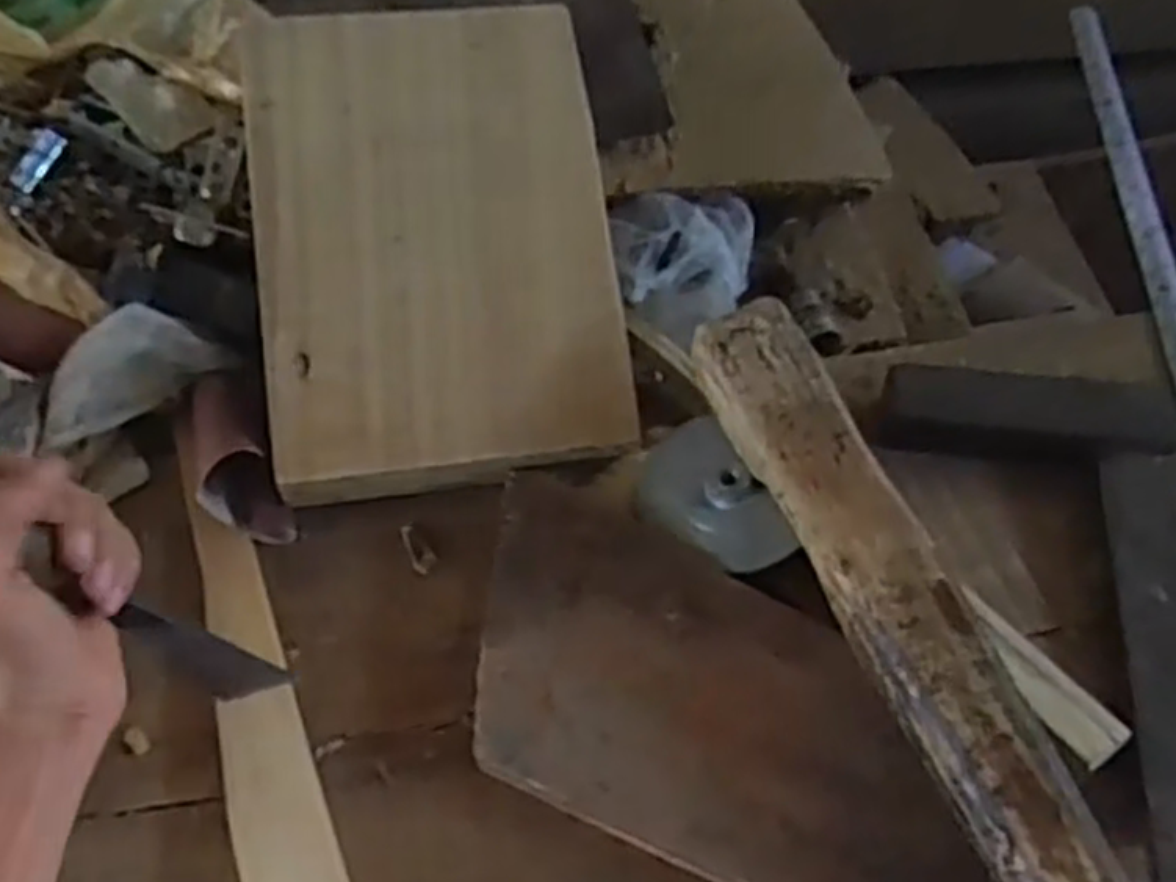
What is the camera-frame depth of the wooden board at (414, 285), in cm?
58.4
